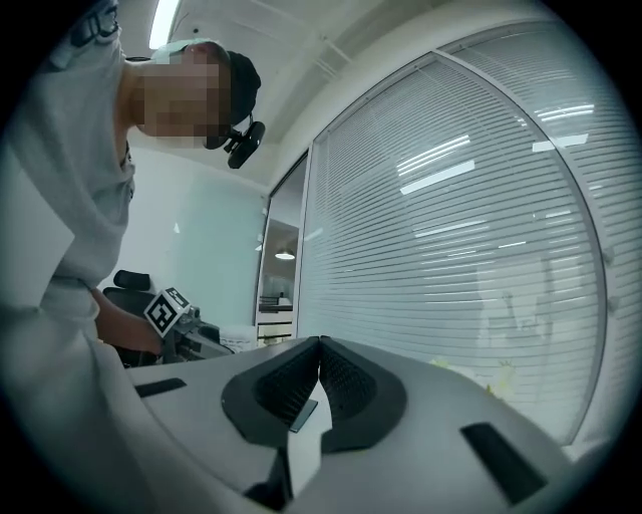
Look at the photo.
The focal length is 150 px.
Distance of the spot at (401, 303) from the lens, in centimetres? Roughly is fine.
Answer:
40cm
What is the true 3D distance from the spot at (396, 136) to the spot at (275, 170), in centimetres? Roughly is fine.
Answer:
171cm
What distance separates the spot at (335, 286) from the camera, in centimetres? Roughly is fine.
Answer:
62cm
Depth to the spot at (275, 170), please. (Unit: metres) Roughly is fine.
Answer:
1.78m
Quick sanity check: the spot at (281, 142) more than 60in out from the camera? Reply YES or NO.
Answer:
YES
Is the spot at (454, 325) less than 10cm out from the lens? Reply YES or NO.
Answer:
NO
